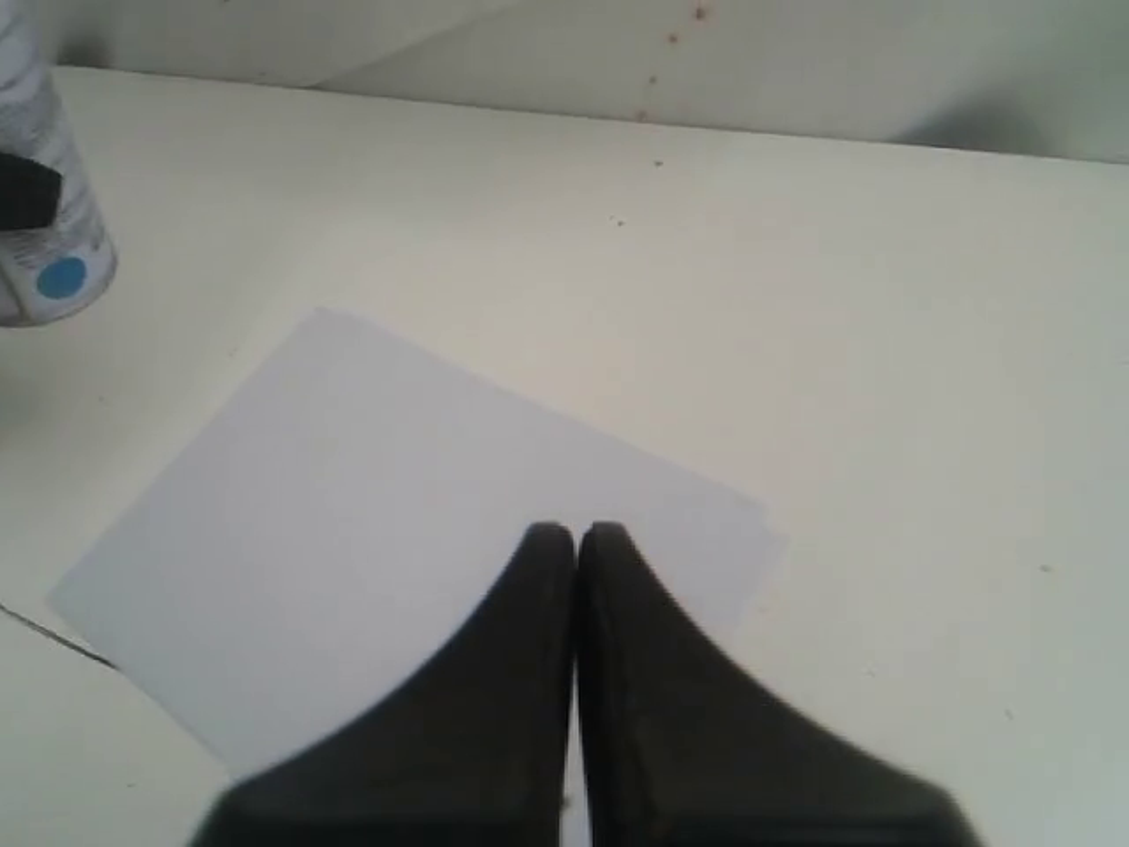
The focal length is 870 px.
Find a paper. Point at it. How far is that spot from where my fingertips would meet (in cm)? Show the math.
Where the fingertips would meet: at (574, 631), depth ≈ 12.0 cm
Paper: at (339, 519), depth ≈ 43.2 cm
Ahead = object depth - fingertip depth = 43.2 - 12.0 = 31.2 cm
Right of the fingertips ≈ -11.2 cm
Down from the fingertips ≈ 3.2 cm
Straight-line distance = sqrt(ahead^2 + right^2 + down^2) = sqrt(31.2^2 + (-11.2)^2 + 3.2^2) = 33.3 cm
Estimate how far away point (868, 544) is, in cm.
36.9
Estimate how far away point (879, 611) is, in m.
0.35
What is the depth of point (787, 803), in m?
0.05
